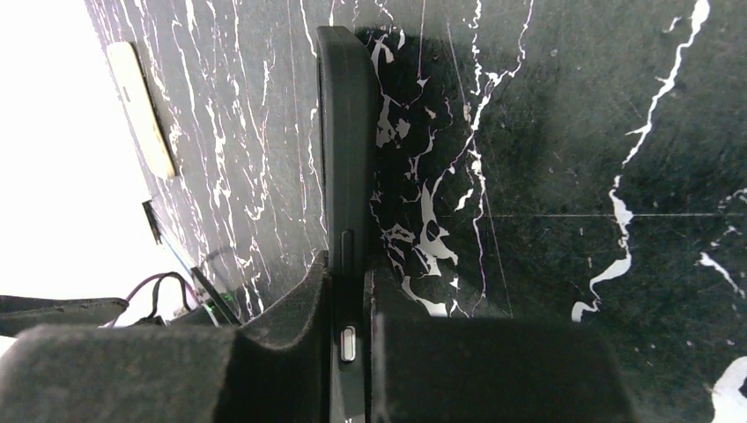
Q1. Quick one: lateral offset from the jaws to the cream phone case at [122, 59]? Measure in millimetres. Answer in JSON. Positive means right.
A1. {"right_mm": -265}

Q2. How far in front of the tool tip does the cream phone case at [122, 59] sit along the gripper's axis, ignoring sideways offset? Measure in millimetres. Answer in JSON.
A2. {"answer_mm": 320}

